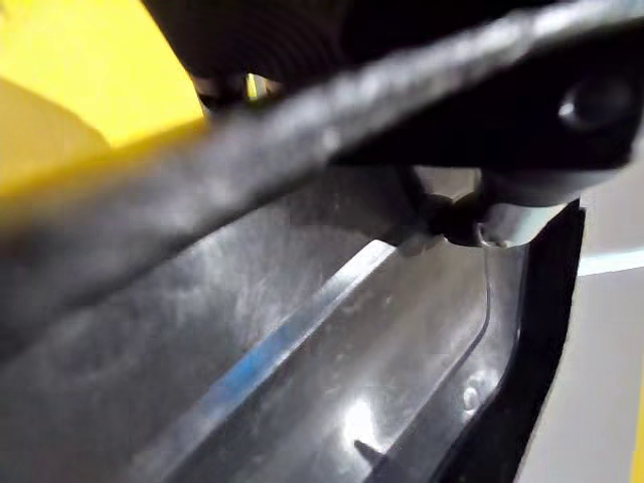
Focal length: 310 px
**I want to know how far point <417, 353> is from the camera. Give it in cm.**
12.6 cm

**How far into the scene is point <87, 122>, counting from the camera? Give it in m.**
0.091 m

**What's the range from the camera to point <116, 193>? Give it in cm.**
4.5 cm

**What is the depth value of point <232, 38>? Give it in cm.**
6.2 cm

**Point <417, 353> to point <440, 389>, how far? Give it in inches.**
1.0 in

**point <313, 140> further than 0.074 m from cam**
No

